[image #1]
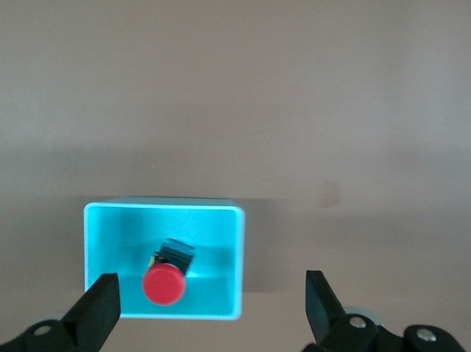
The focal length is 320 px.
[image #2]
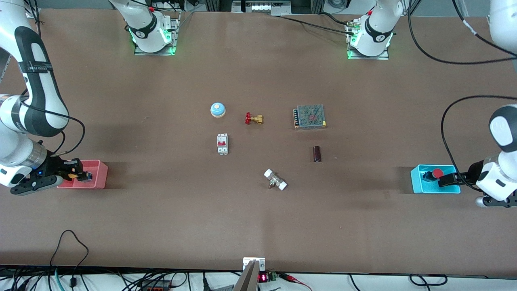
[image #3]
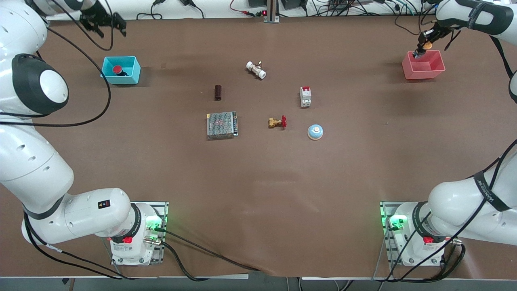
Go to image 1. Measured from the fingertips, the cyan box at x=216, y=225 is 7.9 in away.
